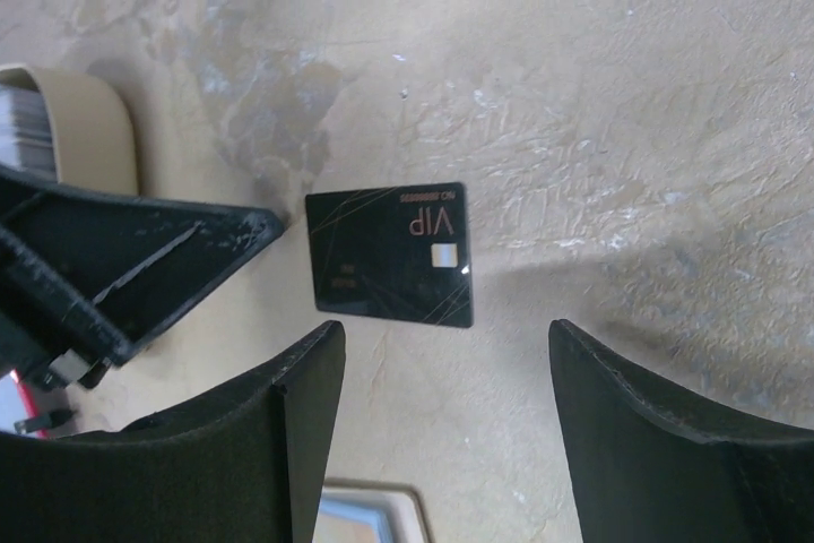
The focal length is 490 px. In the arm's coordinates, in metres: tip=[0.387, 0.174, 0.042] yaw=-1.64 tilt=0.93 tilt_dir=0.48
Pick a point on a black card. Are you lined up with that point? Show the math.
Black card: pixel (387, 232)
Where the gripper would land if lowered vertically: (496, 312)
Offset right in the image ≈ -0.049 m
Offset up in the image ≈ 0.028 m
Image right, in the arm's axes = (cos(yaw), sin(yaw)) = (cos(-1.64), sin(-1.64)) = (-0.069, -0.998)
Image up, in the arm's axes = (-sin(yaw), cos(yaw)) = (0.998, -0.069)
Move = offset right * image right + offset up * image up = -0.049 * (-0.069, -0.998) + 0.028 * (0.998, -0.069) = (0.031, 0.047) m
Goal = tip + move = (0.387, 0.174) + (0.031, 0.047) = (0.418, 0.221) m
Length of the move = sqrt(0.031^2 + 0.047^2) = 0.056 m
Lined up (within 0.02 m)? 0.056 >= 0.02, so no
